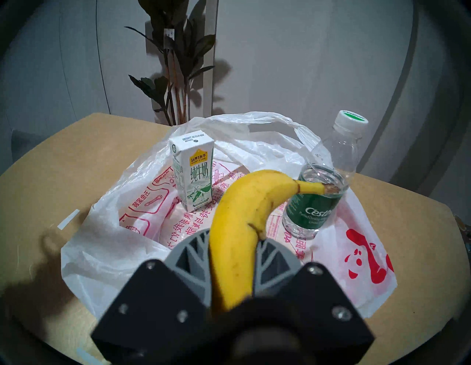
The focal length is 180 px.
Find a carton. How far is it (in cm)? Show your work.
Location: (192, 173)
Opposite edges: (174, 173), (212, 168)
Apparent size = √((212 - 174)² + (173 - 168)²) = 38 px
Real size ≈ 5.4 cm
Distance from the camera = focal length × real size / apparent size = 180 × 5.4 / 38 = 25.6 cm
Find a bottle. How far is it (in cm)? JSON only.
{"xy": [324, 176], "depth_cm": 19.5}
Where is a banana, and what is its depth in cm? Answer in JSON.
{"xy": [242, 216], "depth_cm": 10.2}
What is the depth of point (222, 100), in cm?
153.6
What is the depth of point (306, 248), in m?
0.256
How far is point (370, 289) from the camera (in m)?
0.154
